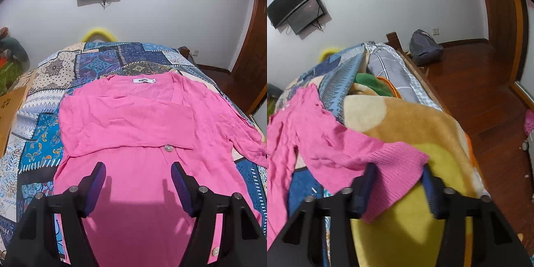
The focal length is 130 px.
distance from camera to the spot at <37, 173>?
0.169 m

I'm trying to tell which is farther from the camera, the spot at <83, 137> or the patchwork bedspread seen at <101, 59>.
The patchwork bedspread seen at <101, 59>

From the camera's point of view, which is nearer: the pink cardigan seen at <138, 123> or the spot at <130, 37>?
The pink cardigan seen at <138, 123>

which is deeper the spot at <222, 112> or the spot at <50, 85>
The spot at <50, 85>

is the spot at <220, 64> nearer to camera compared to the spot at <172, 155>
Nope

